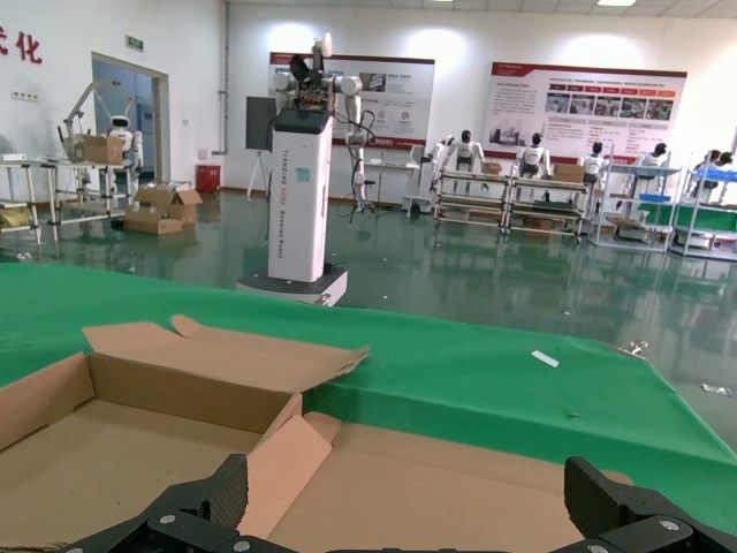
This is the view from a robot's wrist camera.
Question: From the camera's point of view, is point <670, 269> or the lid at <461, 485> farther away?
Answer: point <670, 269>

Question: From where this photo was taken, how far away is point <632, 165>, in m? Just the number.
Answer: 5.59

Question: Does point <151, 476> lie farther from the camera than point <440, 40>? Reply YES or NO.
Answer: NO

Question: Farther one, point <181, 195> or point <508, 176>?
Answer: point <508, 176>

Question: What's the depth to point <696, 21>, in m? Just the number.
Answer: 5.58

